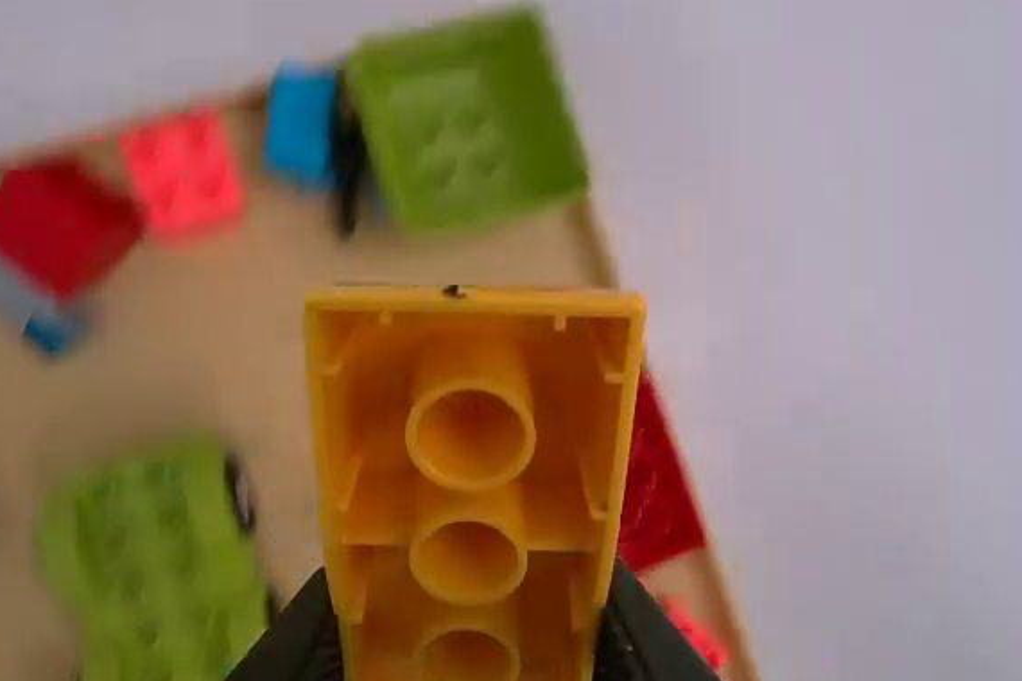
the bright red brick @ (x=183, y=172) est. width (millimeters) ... 34
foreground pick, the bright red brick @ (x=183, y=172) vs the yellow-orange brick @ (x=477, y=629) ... yellow-orange brick
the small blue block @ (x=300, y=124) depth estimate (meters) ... 0.223
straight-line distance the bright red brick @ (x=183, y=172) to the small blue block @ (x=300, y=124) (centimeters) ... 4.1
